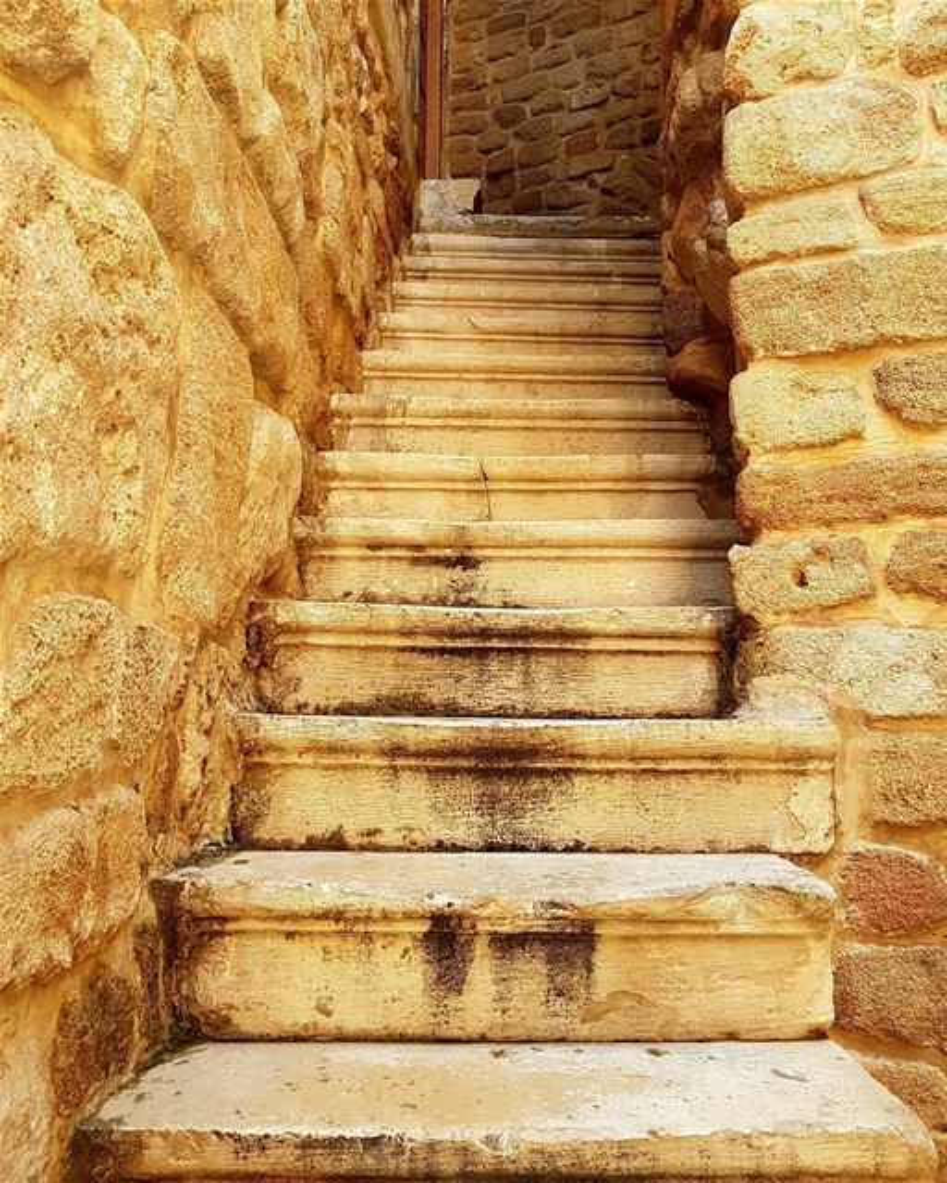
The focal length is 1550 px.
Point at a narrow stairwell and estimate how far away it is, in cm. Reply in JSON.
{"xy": [507, 797], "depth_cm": 383.9}
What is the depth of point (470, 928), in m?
3.327
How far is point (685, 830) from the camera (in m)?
3.811
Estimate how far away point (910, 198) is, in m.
4.108
